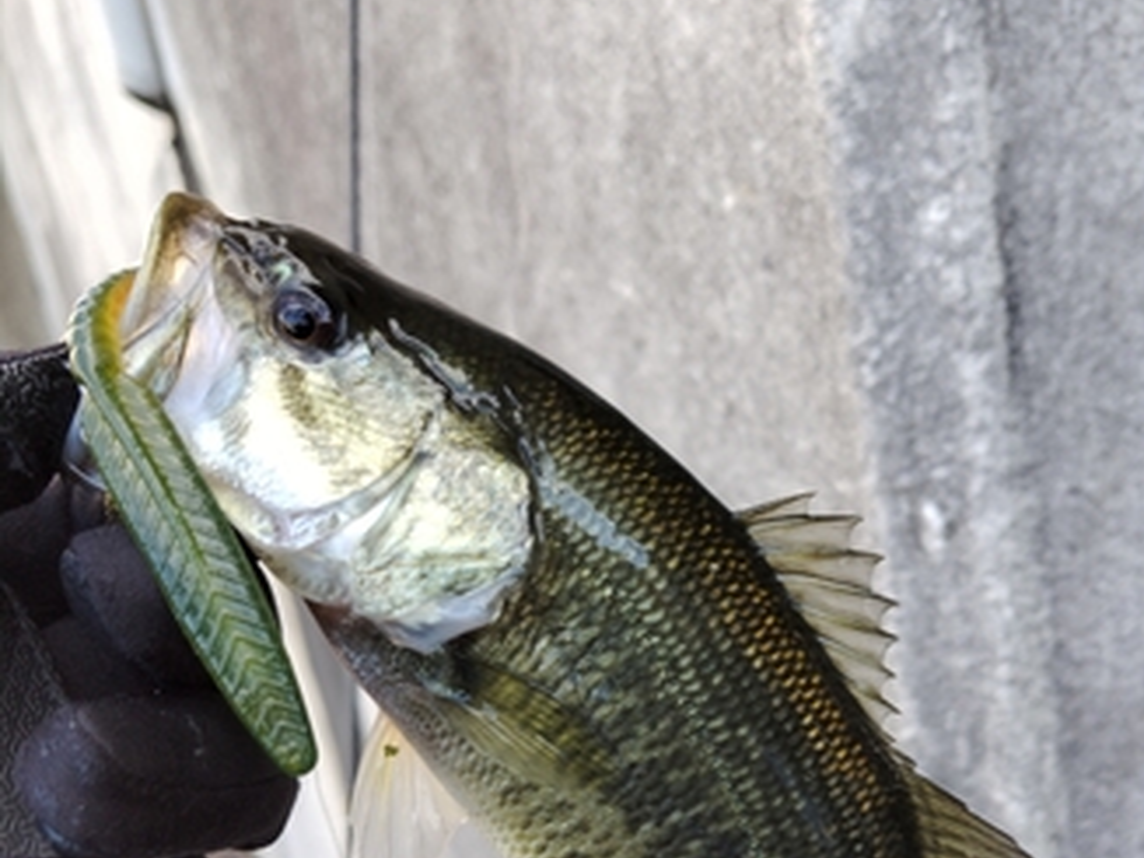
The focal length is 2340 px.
**Question:** Range to the green soft plastic lure located at [187, 534] (centimetres)? Reply in plain English.
**Answer:** Looks like 42.6 centimeters.

**Question:** Looking at this photo, what's the depth of the point at [925, 838] (centimetres)? Reply in plain English.
**Answer:** About 49.6 centimeters from the camera.

**Question:** Say whether the point at [1131, 782] is located less than 30 centimeters from the camera that shot this. Write 1 for yes and 0 for no.
**Answer:** 0

**Question:** What's the camera depth reading for the point at [655, 131] (centimetres)? Reply in plain English.
**Answer:** It's 60.2 centimeters away.

**Question:** What's the length of the vector from the point at [925, 838] to the green soft plastic lure located at [187, 534] (centimetres)? Reply in plain English.
**Answer:** Best guess: 17.1 centimeters.

